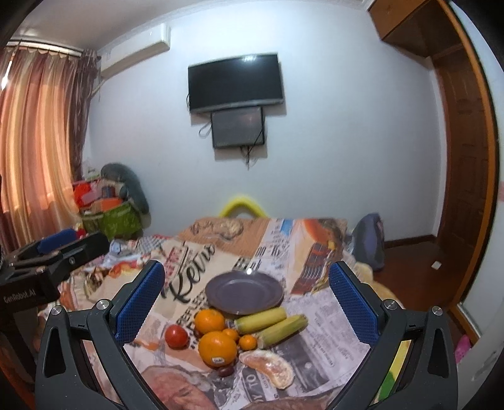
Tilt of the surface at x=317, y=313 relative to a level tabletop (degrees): 0
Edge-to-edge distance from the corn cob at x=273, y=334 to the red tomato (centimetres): 13.2
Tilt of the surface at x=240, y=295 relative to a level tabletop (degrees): 9
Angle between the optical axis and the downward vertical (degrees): 73
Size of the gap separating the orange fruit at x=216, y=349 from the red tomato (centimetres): 4.8
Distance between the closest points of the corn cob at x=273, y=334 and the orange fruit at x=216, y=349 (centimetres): 4.6
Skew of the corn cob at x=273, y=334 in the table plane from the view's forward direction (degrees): 59
